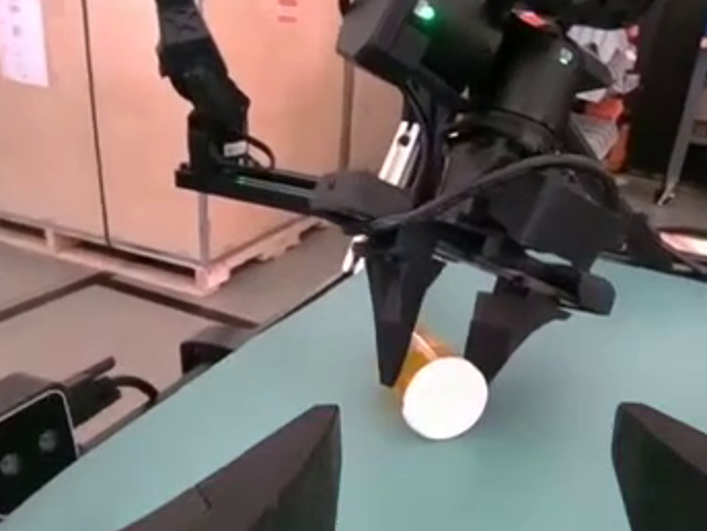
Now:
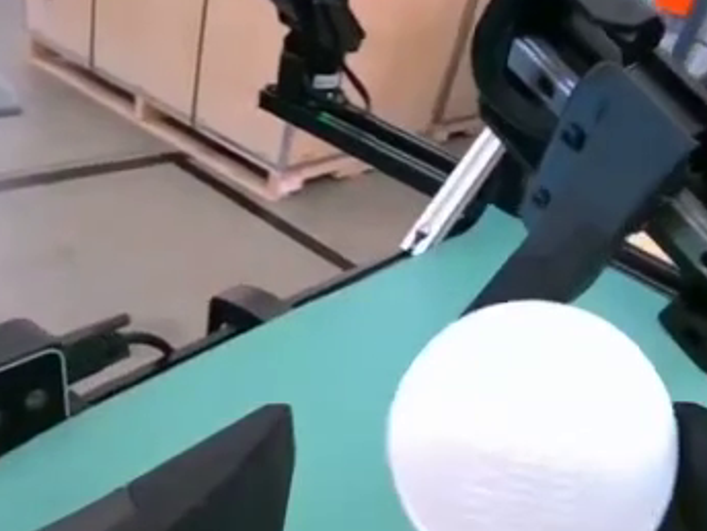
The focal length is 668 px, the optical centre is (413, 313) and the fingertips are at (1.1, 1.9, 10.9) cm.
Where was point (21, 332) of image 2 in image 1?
[21, 381]
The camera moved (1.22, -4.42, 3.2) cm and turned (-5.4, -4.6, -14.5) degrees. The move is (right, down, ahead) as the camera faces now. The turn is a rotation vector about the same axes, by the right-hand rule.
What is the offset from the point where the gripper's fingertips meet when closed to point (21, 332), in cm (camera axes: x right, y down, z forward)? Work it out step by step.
Same point in image 1: (21, 381)
Lens distortion: small
Without the rotation = (21, 381) rotated by (5.4, 4.6, 14.5) degrees = (92, 227)
Shift in y = 227 - 332 = -105 px
Pixels from centre = 227 - 313 = -86 px
Depth = (focal length × move down - pixels from centre × move ahead) / shift = (668 × (-4.42) - (-86) × 3.2) / (-105) = (-2952.56 - (-275.2)) / (-105) = -2677.36 / (-105) = 25.5 cm
Right of the camera = (x - centre x) × depth / focal length = (21 - 413) × 25.5 / 668 = -15.0 cm
Down from the camera = (y - centre y) × depth / focal length = (332 - 313) × 25.5 / 668 = 0.7 cm
From the fingertips = (right, down, depth) - fingertips = (-15.0, 0.7, 25.5) - (1.1, 1.9, 10.9) = (-16.1, -1.2, 14.6) cm
If I closed now, would that point be between the fingertips? no
